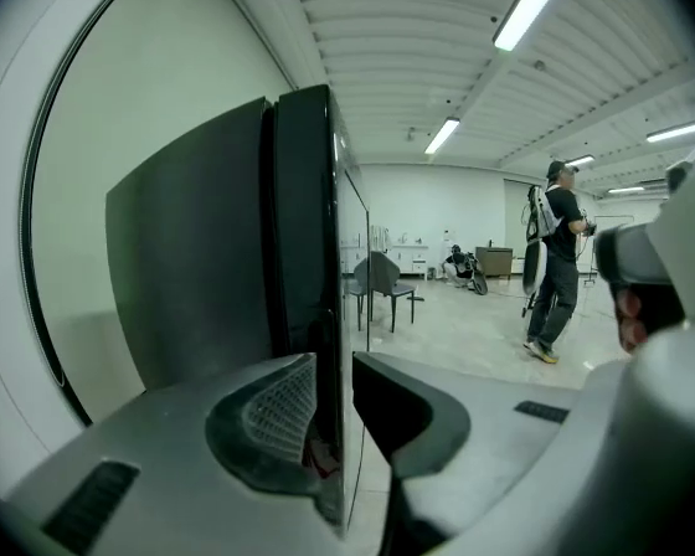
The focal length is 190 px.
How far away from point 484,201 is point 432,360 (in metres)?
4.67

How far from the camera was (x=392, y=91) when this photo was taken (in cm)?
183.9

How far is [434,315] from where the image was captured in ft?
8.08

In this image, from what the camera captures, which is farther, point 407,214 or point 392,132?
point 407,214

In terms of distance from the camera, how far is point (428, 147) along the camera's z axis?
286.3cm

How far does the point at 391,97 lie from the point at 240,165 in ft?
10.54

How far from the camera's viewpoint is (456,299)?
10.123ft

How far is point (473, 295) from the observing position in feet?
10.55

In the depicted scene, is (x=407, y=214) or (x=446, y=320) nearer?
(x=446, y=320)

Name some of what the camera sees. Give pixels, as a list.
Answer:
- fridge door [305,256]

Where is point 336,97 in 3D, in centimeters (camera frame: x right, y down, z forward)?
(-12.5, -257.5, 199.3)

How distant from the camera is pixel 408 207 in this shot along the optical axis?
4.24 metres

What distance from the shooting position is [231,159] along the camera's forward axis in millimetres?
104

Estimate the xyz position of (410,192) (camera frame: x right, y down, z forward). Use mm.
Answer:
(1545, -2050, 4182)

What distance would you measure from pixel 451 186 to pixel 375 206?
2.04 metres

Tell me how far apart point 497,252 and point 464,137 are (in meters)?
2.95

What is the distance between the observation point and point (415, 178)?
4118 mm

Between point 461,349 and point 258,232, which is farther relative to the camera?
point 461,349
